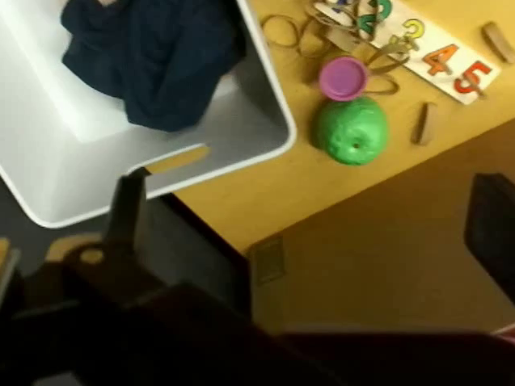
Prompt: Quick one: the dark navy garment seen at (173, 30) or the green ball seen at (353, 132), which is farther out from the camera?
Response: That would be the green ball.

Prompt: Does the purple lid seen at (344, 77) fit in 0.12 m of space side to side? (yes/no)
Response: Yes

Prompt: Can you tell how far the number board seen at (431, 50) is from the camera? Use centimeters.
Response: It's about 65.6 cm away.

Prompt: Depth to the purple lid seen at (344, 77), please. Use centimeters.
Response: Approximately 63.1 cm.

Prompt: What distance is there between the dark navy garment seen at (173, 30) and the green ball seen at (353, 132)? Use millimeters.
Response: Estimated: 237 mm.

